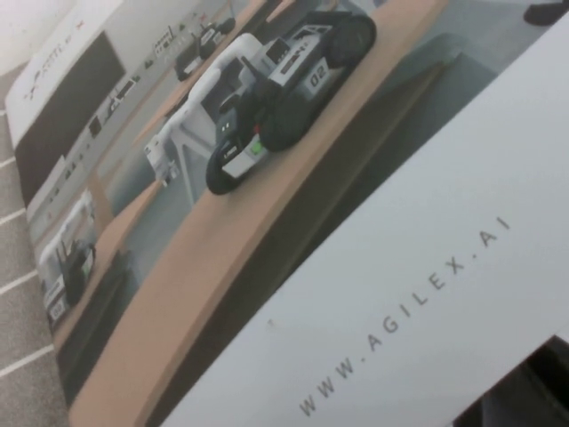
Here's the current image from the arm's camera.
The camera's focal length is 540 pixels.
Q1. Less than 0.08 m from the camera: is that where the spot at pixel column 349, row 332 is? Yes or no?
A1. no

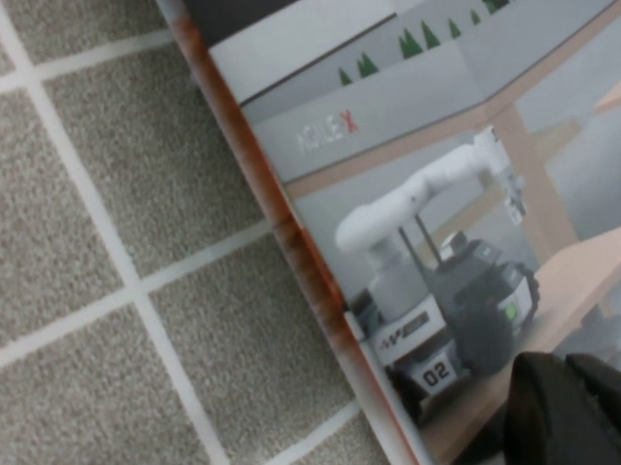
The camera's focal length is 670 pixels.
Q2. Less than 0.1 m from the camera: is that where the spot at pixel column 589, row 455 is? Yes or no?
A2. yes

